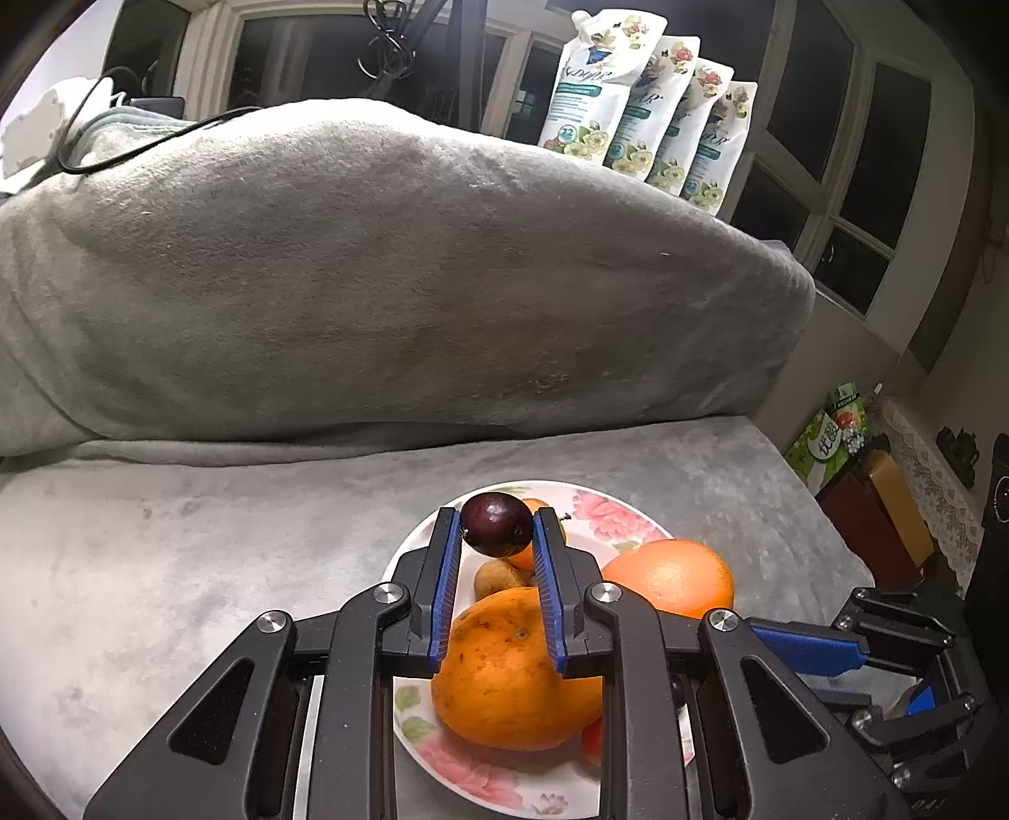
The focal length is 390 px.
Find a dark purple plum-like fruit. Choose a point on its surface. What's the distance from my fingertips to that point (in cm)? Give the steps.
Where the fingertips would meet: at (495, 519), depth ≈ 13.1 cm
Dark purple plum-like fruit: at (495, 519), depth ≈ 11.6 cm
Ahead = object depth − fingertip depth = 11.6 − 13.1 = -1.5 cm
Right of the fingertips ≈ 0.0 cm
Down from the fingertips ≈ -0.4 cm
Straight-line distance = √(ahead² + right² + down²) = √((-1.5)² + 0.0² + (-0.4)²) = 1.6 cm
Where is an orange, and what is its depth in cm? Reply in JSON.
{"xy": [681, 576], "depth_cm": 14.1}
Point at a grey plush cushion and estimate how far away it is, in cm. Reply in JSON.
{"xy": [369, 277], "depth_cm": 16.8}
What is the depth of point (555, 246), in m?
0.195
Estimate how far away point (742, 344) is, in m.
0.318
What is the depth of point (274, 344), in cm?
17.1
